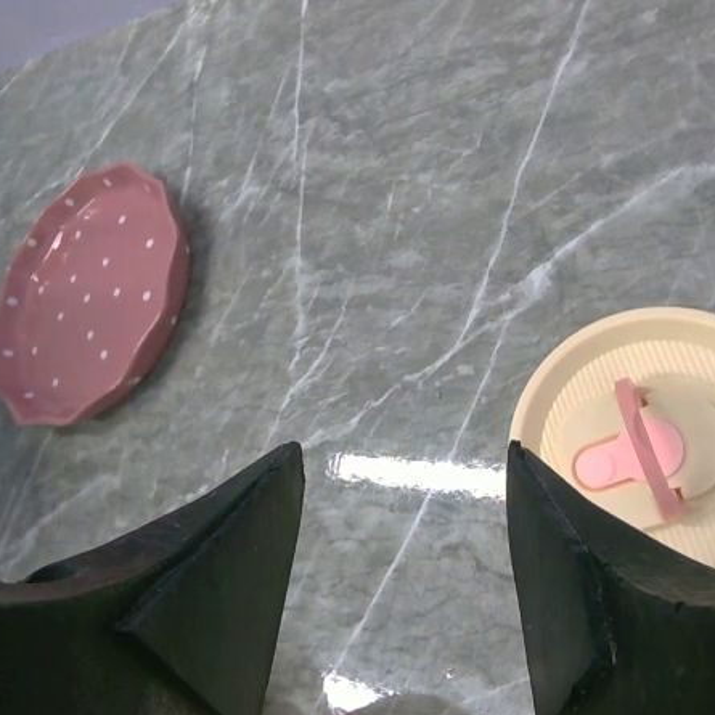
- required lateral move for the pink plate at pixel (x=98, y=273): left
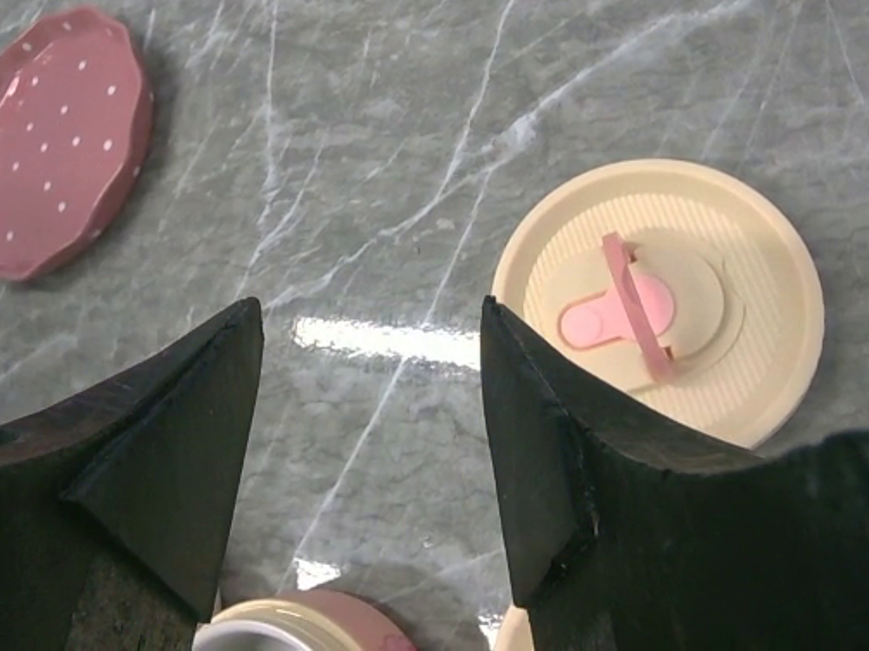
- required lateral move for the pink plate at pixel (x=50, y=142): left
